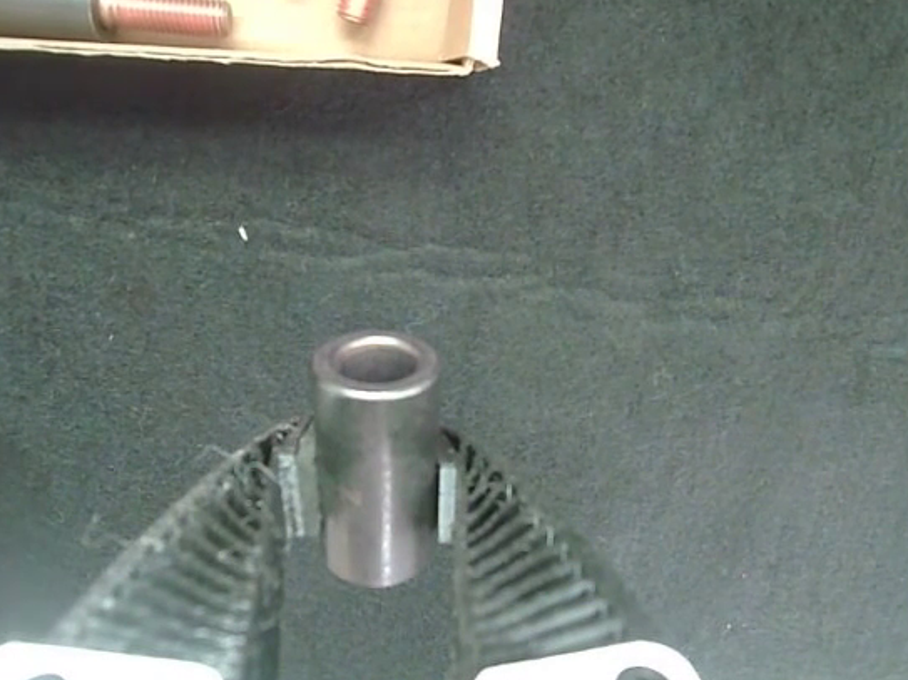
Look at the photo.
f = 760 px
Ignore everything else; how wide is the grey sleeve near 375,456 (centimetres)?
1.9 cm

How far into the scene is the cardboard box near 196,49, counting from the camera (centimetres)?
17.8 cm

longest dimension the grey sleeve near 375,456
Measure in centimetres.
4.2 cm

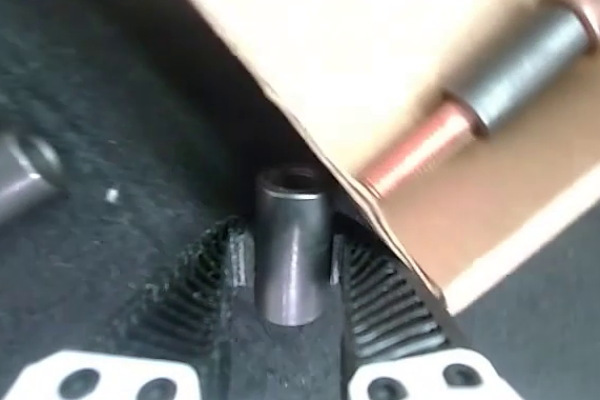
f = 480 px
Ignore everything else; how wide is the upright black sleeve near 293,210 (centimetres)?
1.9 cm

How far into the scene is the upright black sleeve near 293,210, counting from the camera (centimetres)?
11.2 cm

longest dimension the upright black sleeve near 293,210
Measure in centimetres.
4.0 cm

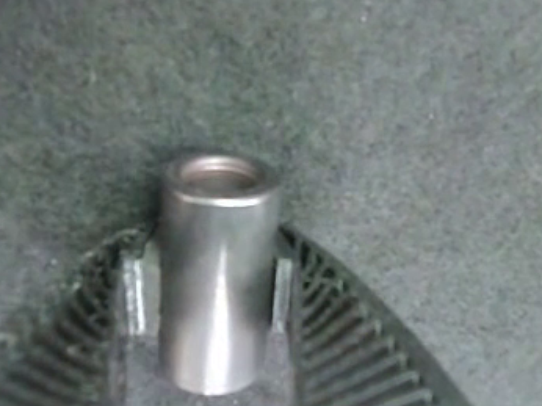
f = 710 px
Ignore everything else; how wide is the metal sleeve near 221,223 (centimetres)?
1.8 cm

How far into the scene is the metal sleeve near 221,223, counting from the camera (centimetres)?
10.8 cm

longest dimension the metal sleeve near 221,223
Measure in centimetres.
3.9 cm

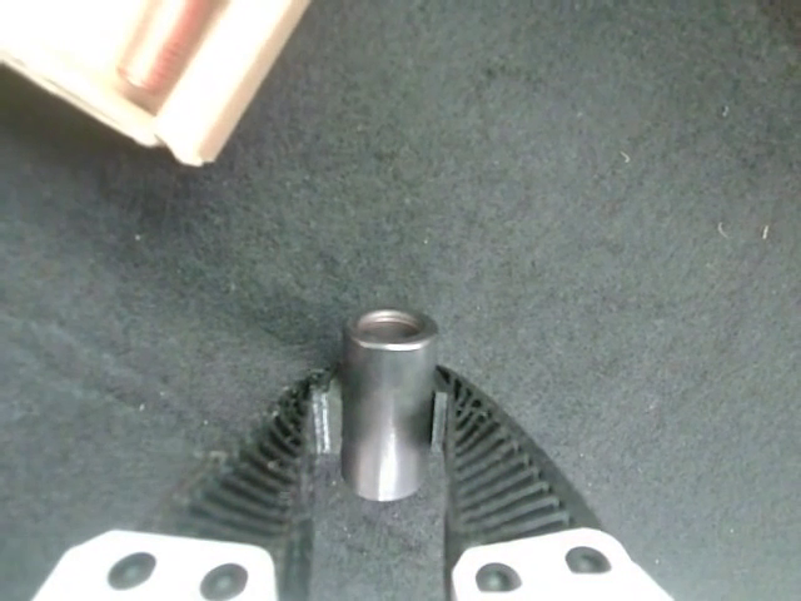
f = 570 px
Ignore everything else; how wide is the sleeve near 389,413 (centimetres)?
1.9 cm

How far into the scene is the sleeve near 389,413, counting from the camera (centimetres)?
11.7 cm

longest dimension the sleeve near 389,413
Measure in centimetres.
4.1 cm

